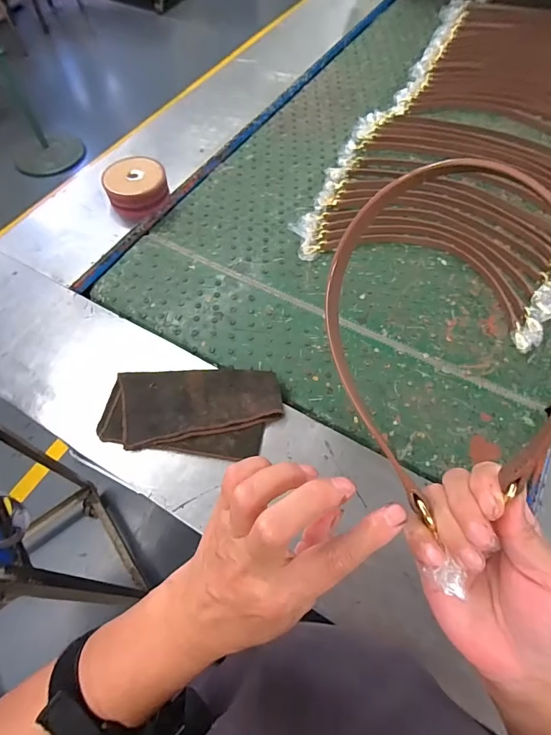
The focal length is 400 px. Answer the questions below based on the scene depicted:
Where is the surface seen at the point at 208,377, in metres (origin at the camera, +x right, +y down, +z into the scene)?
(-0.101, 0.015, 0.610)

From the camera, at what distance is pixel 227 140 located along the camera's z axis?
3.069 feet

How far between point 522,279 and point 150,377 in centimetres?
66.5

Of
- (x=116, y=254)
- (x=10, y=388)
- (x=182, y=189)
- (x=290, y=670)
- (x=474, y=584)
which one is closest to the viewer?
(x=474, y=584)

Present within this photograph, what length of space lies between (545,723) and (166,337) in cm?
63.4

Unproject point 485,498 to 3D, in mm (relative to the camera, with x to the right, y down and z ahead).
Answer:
(116, 72, 222)

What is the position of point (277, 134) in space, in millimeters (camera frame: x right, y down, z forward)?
(6, -560, 971)

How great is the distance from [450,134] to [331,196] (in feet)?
1.177

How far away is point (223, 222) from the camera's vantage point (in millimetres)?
829

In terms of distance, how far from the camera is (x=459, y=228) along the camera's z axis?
2.581 ft

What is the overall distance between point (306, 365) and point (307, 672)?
1.433 ft

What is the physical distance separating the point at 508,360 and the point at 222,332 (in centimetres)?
47.5

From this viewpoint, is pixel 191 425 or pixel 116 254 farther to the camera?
pixel 116 254

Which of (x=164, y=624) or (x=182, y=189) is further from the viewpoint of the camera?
(x=182, y=189)

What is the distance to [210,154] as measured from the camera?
0.912 meters

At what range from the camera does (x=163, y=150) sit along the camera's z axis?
2.980ft

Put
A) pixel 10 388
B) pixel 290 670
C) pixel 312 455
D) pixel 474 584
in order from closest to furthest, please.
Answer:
pixel 474 584 → pixel 290 670 → pixel 312 455 → pixel 10 388

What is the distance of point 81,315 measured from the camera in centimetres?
68.9

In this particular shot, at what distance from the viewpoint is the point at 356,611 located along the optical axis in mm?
469

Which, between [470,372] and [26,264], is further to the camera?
[26,264]

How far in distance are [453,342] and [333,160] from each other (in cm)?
52.1

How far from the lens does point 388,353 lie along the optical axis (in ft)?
2.184

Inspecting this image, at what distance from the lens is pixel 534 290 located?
2.318 ft
